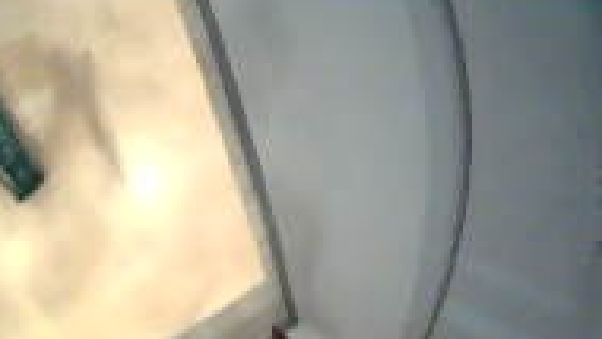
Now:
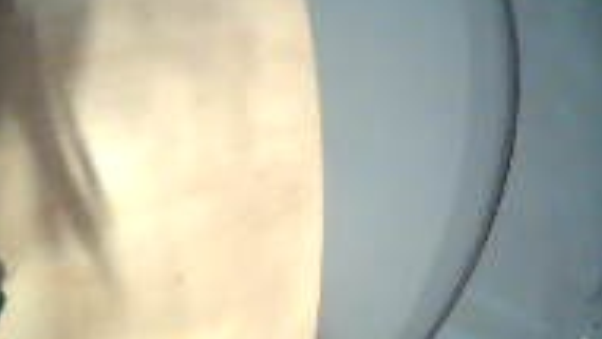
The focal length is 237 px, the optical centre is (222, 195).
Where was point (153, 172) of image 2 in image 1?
[120, 120]
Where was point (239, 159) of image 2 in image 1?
[155, 116]
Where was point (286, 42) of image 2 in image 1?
[175, 65]
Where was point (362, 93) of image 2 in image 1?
[331, 84]
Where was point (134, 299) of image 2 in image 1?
[113, 171]
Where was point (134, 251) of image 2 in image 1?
[114, 149]
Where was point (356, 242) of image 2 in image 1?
[351, 221]
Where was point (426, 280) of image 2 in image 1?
[419, 250]
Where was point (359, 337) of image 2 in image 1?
[371, 320]
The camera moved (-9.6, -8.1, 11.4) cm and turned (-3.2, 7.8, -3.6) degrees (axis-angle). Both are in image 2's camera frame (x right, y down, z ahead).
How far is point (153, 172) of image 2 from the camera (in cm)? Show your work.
Same point in image 1: (120, 120)
Lens distortion: too large to triangulate
Depth by eye ~ 7.4 cm
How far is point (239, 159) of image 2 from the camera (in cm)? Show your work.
Same point in image 1: (155, 116)
Lens distortion: small
Corrected for the turn = (155, 116) rotated by (3.2, -7.8, 3.6) degrees = (123, 91)
Shift in x = 123 - 239 = -116 px
Pixels from centre = 123 - 222 = -99 px
Depth = (focal length * move right - pixels from centre * move ahead) / shift = (237 * (-9.6) - (-99) * 11.4) / (-116) = (-2275.2 - (-1128.6)) / (-116) = -1146.6 / (-116) = 9.9 cm
